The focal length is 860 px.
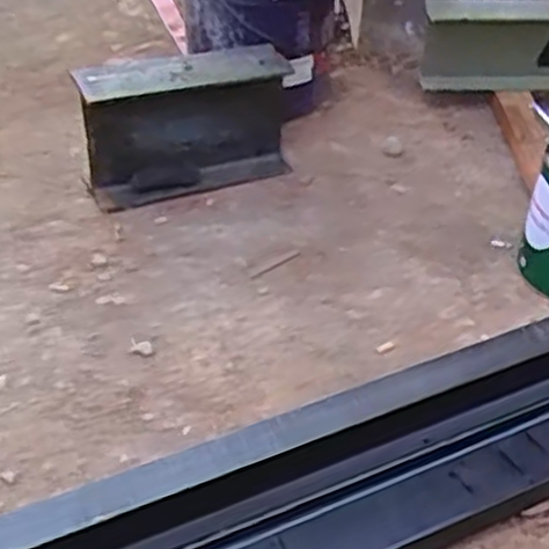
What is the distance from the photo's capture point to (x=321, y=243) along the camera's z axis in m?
1.379

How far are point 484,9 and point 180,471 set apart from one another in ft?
3.581

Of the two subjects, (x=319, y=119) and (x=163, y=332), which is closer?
(x=163, y=332)

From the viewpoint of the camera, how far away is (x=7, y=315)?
1.273 metres

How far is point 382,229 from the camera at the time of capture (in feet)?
4.617

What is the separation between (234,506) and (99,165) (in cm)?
66.7

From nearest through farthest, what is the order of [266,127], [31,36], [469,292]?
1. [469,292]
2. [266,127]
3. [31,36]

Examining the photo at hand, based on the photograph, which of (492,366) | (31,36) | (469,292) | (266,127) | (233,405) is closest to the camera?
(492,366)

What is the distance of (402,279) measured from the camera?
131.4 cm

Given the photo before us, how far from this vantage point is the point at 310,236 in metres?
1.392

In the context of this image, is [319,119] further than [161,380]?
Yes

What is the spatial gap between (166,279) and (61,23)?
874 millimetres

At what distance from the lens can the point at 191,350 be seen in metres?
1.209

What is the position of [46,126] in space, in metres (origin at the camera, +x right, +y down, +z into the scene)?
(-0.412, -0.268, 1.635)

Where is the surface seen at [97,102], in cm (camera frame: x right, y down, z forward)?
(-26.2, -25.7, 133.5)

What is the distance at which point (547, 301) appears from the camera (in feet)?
4.169

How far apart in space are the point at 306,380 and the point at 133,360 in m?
0.237

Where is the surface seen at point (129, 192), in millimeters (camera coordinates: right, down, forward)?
(-238, -134, 1464)

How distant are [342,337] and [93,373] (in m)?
0.344

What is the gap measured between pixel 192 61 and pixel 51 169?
12.81 inches

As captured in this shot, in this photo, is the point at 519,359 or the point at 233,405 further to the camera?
the point at 233,405

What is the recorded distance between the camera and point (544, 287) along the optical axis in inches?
50.63

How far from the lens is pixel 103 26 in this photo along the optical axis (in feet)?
6.318
